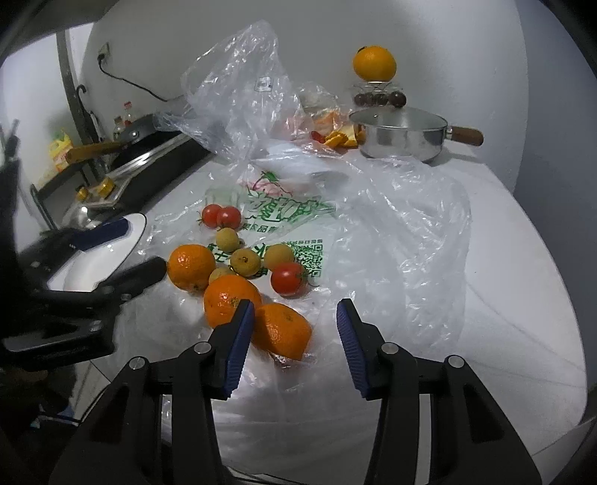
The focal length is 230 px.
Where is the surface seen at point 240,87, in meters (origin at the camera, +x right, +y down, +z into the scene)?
(-0.093, -0.266, 0.318)

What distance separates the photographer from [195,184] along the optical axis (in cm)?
40.2

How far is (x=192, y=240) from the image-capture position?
253 millimetres

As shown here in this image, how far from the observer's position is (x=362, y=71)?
37.0cm

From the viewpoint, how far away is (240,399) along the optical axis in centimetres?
11.8

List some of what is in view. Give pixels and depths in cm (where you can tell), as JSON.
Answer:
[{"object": "desk", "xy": [522, 261]}, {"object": "plastic bag", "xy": [392, 239], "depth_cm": 17.9}]

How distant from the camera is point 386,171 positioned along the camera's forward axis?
19.2cm

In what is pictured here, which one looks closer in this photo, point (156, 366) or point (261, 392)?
point (156, 366)

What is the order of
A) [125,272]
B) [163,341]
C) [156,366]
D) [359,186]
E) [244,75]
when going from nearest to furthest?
[156,366] < [125,272] < [163,341] < [359,186] < [244,75]

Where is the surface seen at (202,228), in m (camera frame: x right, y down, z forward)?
(-0.111, -0.019, 0.261)

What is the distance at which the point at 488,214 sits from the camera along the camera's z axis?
196 mm

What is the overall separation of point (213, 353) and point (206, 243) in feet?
0.629

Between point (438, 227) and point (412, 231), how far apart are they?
0.025 meters

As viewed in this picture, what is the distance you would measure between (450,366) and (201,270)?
0.178m

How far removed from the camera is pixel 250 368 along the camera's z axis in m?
0.134

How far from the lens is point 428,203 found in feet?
0.527

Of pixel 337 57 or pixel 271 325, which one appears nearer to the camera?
pixel 271 325
